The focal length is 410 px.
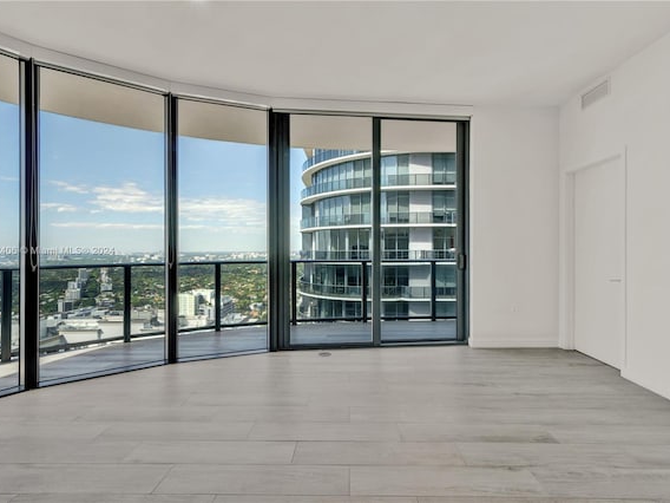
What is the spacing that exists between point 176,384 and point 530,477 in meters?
2.74

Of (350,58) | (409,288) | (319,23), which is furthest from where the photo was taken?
(409,288)

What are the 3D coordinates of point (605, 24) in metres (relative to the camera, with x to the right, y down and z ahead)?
(1.98, -1.66, 3.00)

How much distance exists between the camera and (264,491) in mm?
1949

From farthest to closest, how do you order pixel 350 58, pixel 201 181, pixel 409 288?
1. pixel 409 288
2. pixel 201 181
3. pixel 350 58

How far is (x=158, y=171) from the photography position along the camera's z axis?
4.14 m

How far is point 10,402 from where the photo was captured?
3.14 metres

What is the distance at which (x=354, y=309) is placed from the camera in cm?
575

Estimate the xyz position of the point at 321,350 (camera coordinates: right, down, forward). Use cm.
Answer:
(-15, 112, 470)

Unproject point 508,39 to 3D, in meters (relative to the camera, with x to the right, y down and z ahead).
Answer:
(1.37, -1.66, 3.23)

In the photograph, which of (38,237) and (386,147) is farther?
(386,147)

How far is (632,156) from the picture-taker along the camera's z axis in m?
3.56

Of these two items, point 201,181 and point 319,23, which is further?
point 201,181

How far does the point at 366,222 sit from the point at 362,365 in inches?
66.7

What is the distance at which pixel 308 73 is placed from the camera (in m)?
3.90

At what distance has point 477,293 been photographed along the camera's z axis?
4840 mm

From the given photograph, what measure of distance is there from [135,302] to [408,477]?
336 centimetres

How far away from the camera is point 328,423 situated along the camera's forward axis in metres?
2.69

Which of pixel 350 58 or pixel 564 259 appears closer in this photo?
pixel 350 58

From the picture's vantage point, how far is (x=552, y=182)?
481cm

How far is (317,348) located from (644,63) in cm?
407

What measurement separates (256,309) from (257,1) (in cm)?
317

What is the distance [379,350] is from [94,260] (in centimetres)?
308
